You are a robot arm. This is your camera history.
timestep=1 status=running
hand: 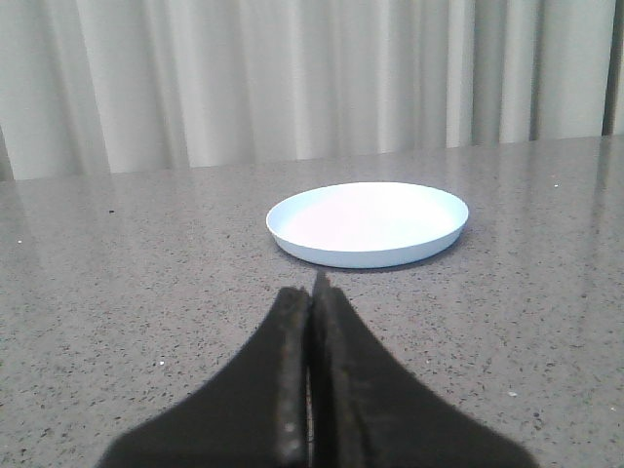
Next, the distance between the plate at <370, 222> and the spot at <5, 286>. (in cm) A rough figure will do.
32 cm.
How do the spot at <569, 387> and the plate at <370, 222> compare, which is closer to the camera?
The spot at <569, 387>.
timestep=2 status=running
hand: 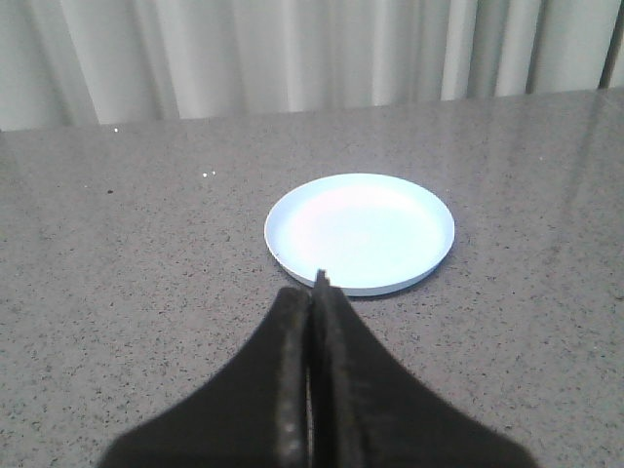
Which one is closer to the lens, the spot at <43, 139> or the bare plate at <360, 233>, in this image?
The bare plate at <360, 233>.
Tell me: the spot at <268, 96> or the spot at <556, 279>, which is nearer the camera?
The spot at <556, 279>.
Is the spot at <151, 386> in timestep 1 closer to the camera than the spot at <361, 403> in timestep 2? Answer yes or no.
No.
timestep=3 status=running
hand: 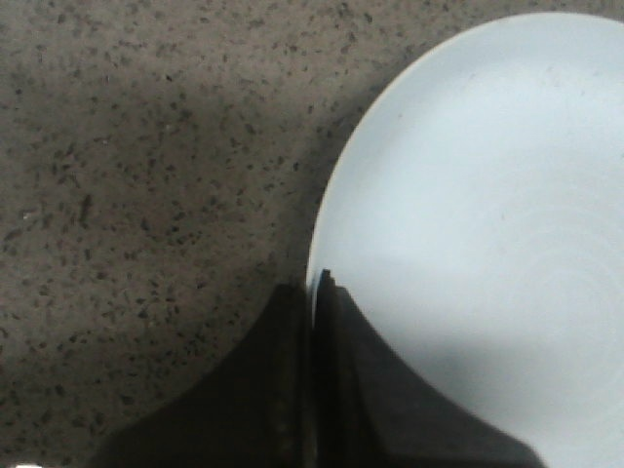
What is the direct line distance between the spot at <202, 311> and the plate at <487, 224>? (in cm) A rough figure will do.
10 cm.
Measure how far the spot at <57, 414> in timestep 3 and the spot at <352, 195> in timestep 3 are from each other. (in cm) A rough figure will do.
10 cm.
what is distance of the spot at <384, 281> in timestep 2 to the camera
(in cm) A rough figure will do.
43 cm.
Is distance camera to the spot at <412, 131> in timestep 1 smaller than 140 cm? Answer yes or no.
Yes.
